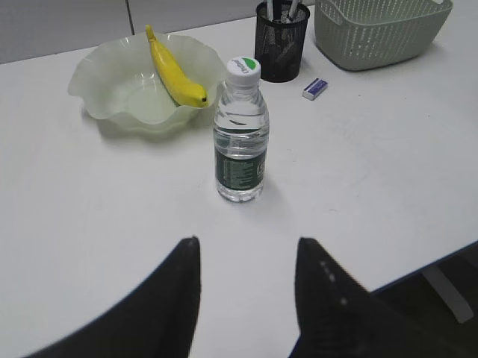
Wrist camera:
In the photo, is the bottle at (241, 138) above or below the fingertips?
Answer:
above
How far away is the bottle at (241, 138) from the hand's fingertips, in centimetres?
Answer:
24.4 centimetres
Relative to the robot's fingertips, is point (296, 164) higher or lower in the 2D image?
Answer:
higher
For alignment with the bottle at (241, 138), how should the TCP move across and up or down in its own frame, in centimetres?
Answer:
0.2 centimetres to the left, 2.8 centimetres down
